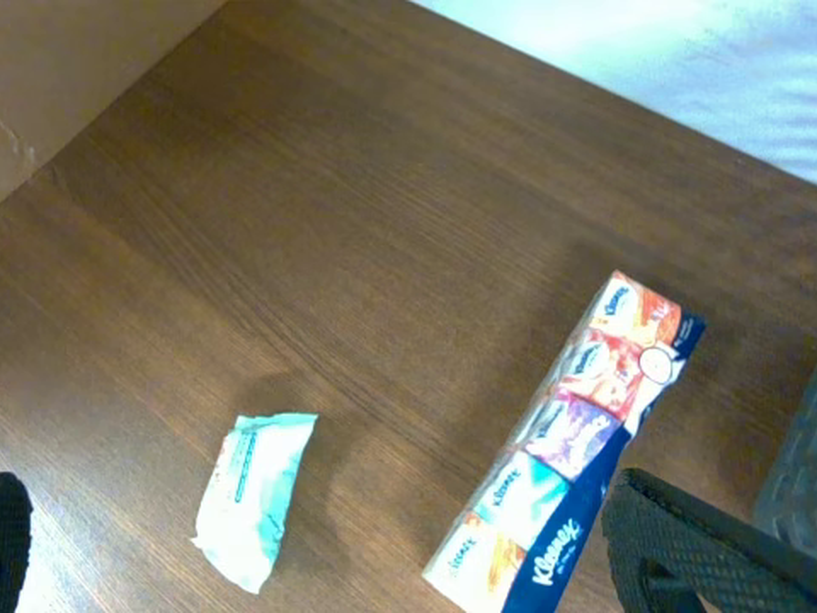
Question: What gripper opening do I need for the small teal-and-white packet?
Answer: The span of the small teal-and-white packet from edge to edge is 6.1 centimeters.

Question: From where this photo was taken, how far away is the long Kleenex tissue pack?
Answer: The camera is separated from the long Kleenex tissue pack by 36.7 centimeters.

Question: Could you work out the distance between the long Kleenex tissue pack near (x=567, y=452) and the small teal-and-white packet near (x=256, y=496)?
Answer: As the crow flies, the long Kleenex tissue pack to the small teal-and-white packet is 21.5 centimeters.

Question: The small teal-and-white packet — how long is it?
Answer: Measured along its longest side, the small teal-and-white packet is about 11.4 centimeters.

